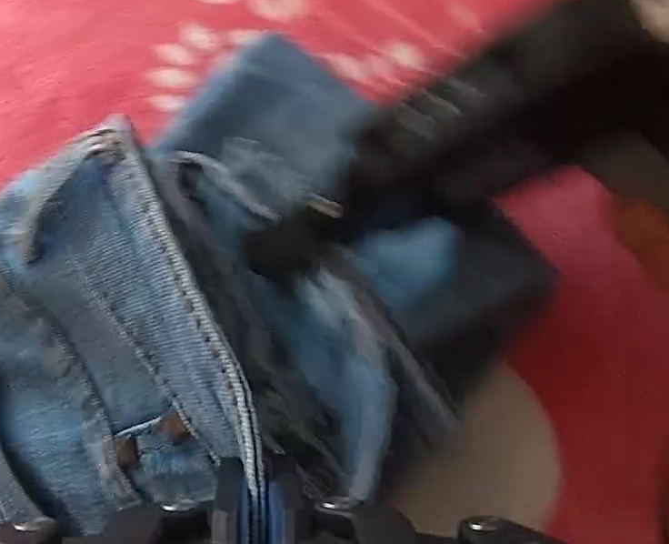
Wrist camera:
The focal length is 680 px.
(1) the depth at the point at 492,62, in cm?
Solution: 15.5 centimeters
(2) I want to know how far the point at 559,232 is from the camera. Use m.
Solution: 0.286 meters
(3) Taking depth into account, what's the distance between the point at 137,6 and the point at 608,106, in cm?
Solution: 28.8 centimeters
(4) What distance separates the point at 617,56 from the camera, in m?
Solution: 0.145 meters
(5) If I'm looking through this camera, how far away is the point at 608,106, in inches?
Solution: 6.3 inches
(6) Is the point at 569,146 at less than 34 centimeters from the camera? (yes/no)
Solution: yes
